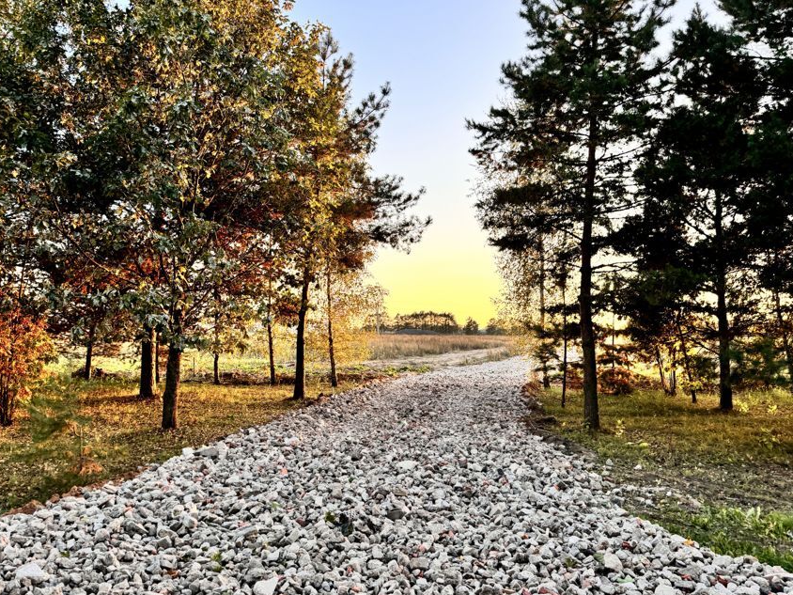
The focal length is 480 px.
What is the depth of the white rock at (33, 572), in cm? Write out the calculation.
Edges: (15, 569), (48, 576)
True span ≈ 27.8 cm
Span in the image = sqrt((48 - 15)^2 + (576 - 569)^2) = 34 px
Depth = focal length * true span / span in the image = 480 * 27.8 / 34 = 392.5 cm
